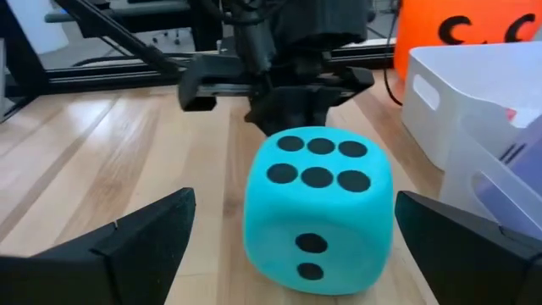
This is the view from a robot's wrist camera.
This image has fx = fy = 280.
Q1. Would moving the gripper 0.03 meters in its pointing direction leave it still before the die at pixel x=318, y=216? Yes or no?
A1. No.

Q2. Determine whether the gripper is lined up with the die at pixel x=318, y=216 to a tolerance of 0.043 meters. Yes or no?
A2. Yes.

